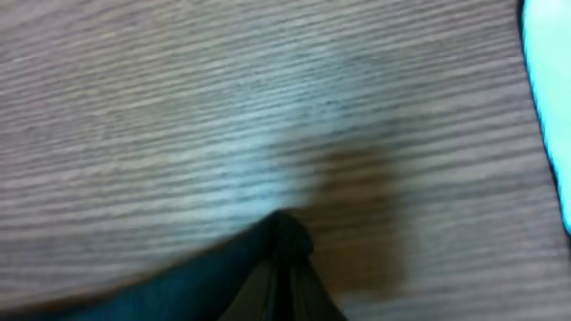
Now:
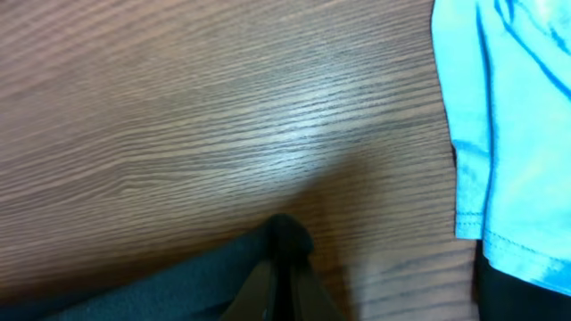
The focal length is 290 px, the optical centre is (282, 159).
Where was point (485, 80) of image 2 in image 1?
out of view
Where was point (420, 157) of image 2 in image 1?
[505, 253]
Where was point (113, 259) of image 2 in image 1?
out of view
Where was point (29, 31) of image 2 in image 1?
out of view
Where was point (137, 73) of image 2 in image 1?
out of view
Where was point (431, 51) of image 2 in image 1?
[518, 59]
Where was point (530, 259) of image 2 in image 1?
out of view
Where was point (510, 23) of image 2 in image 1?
out of view
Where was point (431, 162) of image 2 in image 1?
[526, 264]
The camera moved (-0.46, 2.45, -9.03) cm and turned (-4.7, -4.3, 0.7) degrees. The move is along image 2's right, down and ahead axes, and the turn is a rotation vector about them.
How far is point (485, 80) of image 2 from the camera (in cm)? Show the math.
In image 1: out of view, so can't triangulate
Depth by eye ≈ 16.9 cm
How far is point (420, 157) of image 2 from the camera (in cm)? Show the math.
In image 1: (505, 253)
Lens distortion: small
With the camera's turn undone = (505, 253) rotated by (4.7, 4.3, -0.7) degrees = (537, 229)
Shift in x = 537 - 420 = 117 px
Pixels from centre = 537 - 282 = 255 px
Depth = (focal length * move right - pixels from centre * move ahead) / shift = (290 * (-0.46) - 255 * (-9.03)) / 117 = (-133.4 - (-2302.65)) / 117 = 2169.25 / 117 = 18.5 cm
